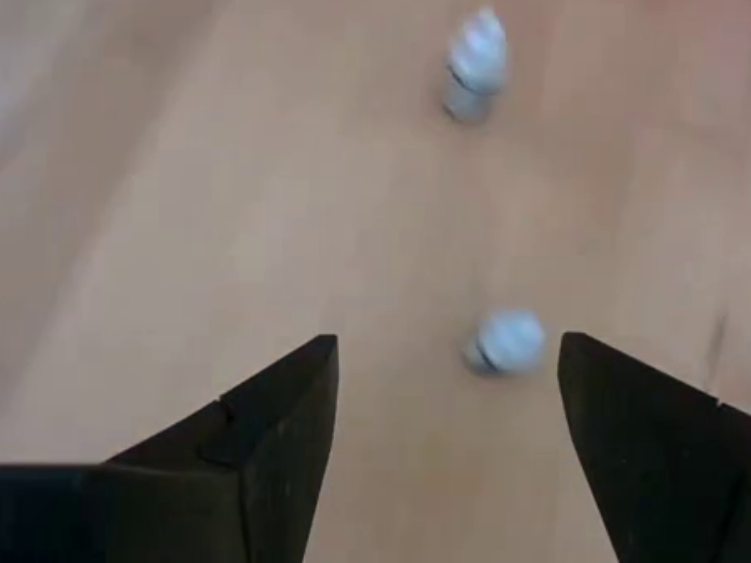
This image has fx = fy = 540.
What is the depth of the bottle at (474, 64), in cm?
19.6
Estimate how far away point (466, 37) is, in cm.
19.5
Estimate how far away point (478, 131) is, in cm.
22.8
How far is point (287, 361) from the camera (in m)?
0.090
